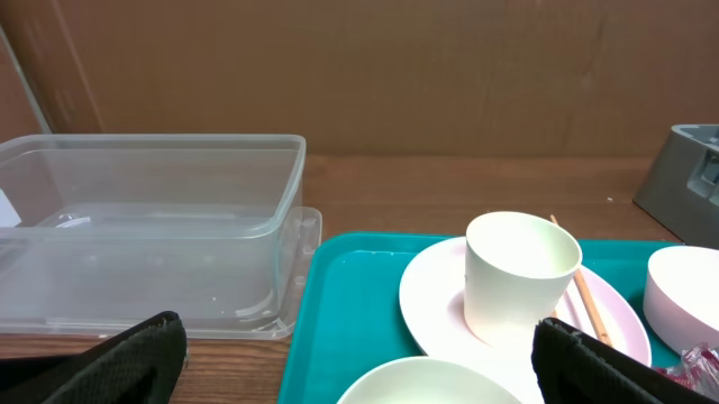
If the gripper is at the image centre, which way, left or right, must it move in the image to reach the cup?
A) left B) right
B

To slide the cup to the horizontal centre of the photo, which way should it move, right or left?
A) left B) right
A

